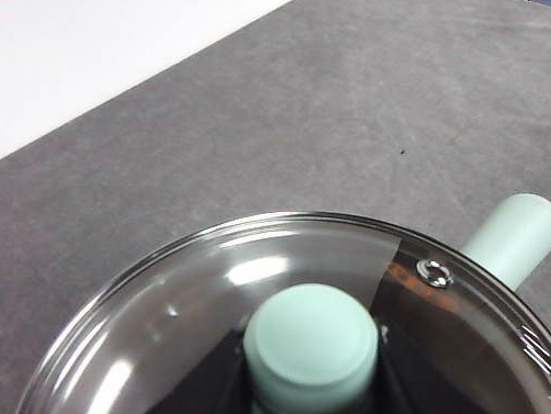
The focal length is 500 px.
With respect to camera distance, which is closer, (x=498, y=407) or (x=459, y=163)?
(x=498, y=407)

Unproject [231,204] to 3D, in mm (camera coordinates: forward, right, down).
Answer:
(414, -36, -2)

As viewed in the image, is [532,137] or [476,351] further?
[532,137]

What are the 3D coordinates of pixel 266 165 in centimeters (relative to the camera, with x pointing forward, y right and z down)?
(44.7, -0.8, -3.7)

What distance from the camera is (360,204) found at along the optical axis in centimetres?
40.5

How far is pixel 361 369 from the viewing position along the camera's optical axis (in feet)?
0.34

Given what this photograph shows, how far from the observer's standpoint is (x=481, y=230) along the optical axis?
23.1cm

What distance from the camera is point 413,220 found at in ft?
1.28

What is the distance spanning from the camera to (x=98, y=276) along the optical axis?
37.0cm

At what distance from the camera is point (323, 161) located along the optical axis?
1.464ft

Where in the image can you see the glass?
(161,336)

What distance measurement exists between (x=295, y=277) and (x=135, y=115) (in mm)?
375

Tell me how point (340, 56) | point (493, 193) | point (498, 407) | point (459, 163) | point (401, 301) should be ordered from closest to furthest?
point (498, 407) < point (401, 301) < point (493, 193) < point (459, 163) < point (340, 56)

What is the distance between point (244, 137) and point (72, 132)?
0.543ft

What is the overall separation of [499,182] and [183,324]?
32.8cm

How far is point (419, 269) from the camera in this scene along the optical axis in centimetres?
18.1

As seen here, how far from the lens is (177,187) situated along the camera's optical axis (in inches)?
17.06
